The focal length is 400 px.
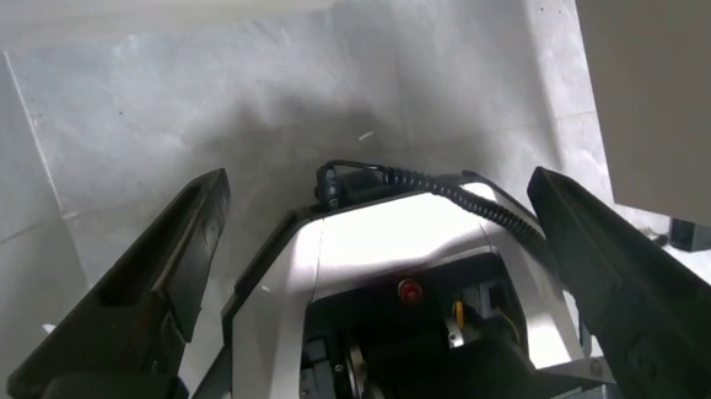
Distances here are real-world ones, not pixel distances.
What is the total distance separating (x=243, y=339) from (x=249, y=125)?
0.321 metres

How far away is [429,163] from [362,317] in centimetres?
33.0

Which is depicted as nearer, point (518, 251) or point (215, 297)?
point (518, 251)

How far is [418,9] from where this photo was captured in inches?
25.87

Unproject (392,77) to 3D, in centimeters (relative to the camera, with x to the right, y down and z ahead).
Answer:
(6.1, -20.2, 66.9)

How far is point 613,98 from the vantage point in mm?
628

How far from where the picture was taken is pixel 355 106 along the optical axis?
2.177 ft

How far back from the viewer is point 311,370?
0.518 m

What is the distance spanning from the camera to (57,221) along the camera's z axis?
23.11 inches

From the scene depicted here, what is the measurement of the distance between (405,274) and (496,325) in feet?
0.528

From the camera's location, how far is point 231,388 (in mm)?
487

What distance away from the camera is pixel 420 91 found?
0.689 metres

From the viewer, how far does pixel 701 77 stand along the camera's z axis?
499 mm

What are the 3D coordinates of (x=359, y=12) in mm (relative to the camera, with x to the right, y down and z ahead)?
(6, -293, 631)

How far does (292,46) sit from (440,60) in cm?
25.0

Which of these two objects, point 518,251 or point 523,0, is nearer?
point 518,251

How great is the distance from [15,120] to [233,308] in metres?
0.385

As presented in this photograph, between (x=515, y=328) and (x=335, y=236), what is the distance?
290 millimetres

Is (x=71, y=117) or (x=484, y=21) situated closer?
(x=71, y=117)

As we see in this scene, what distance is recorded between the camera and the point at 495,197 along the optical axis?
49.1 centimetres

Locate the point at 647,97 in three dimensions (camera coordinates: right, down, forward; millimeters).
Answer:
(420, -147, 576)
